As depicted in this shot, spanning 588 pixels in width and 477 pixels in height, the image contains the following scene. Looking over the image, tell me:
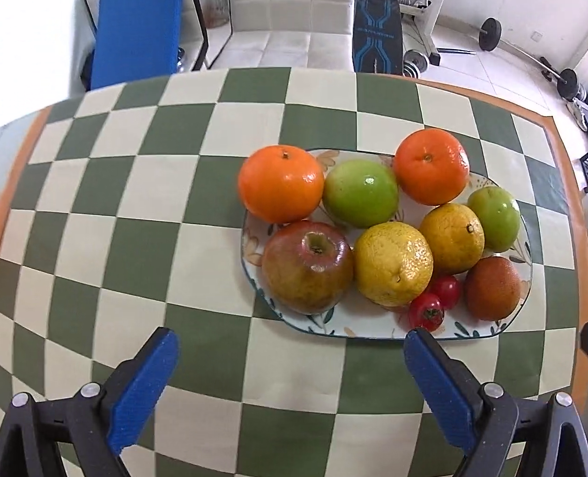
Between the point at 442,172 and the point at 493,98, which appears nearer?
the point at 442,172

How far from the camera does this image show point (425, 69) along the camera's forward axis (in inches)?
48.04

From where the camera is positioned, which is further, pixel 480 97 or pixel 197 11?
pixel 197 11

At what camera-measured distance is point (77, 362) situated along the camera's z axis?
0.21 meters

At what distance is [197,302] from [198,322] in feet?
0.06

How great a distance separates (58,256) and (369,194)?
0.33 m

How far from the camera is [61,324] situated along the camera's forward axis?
8.88 inches

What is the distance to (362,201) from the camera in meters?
0.20

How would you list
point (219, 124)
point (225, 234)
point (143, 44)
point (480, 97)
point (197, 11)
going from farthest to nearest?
1. point (197, 11)
2. point (143, 44)
3. point (480, 97)
4. point (219, 124)
5. point (225, 234)

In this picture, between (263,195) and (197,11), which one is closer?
(263,195)

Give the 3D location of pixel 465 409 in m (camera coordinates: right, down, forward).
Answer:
(0.050, 0.049, 0.061)

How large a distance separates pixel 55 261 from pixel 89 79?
0.84 metres

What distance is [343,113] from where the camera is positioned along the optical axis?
0.29 meters

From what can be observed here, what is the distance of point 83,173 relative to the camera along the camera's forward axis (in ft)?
0.91

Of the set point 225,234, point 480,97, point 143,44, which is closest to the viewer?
point 225,234

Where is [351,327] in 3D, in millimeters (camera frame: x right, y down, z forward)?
(44, 67, 206)

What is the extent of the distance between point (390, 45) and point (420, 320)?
1.42 meters

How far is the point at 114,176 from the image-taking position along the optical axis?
274 millimetres

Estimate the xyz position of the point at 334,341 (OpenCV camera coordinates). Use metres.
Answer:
(0.034, 0.085, 0.225)

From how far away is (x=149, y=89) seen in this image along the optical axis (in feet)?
1.02

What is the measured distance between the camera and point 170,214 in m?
0.26

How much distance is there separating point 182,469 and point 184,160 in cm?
30.9

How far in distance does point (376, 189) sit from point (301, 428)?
20.2 cm
